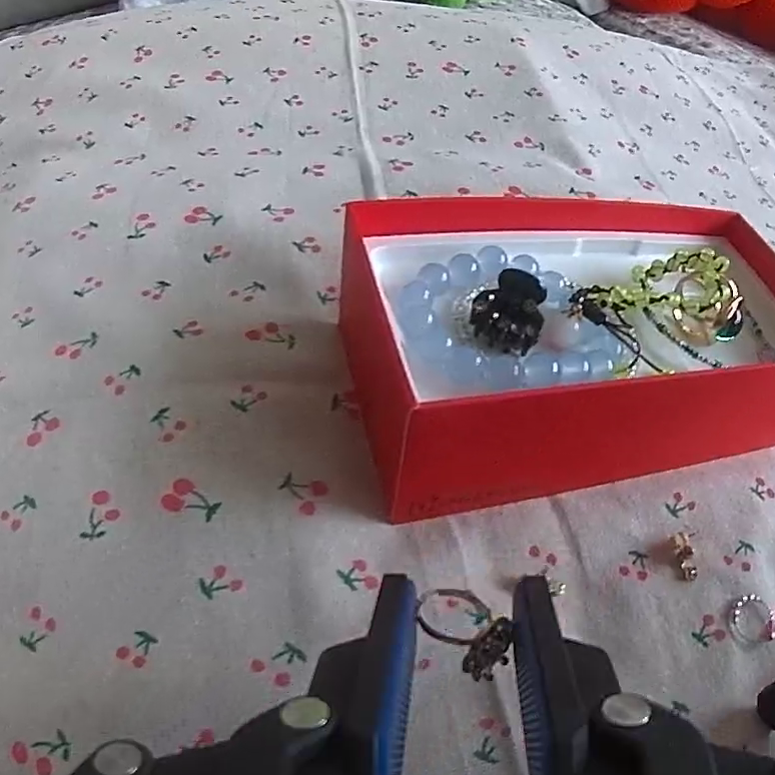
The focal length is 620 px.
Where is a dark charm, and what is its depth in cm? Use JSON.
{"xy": [506, 319], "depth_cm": 18.7}
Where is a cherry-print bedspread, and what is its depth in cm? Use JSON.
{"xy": [33, 483], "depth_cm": 16.4}
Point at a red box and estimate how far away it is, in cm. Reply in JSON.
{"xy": [473, 451], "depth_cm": 16.9}
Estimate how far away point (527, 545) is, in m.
0.193
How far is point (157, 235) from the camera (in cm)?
24.3
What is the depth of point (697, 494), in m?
0.215
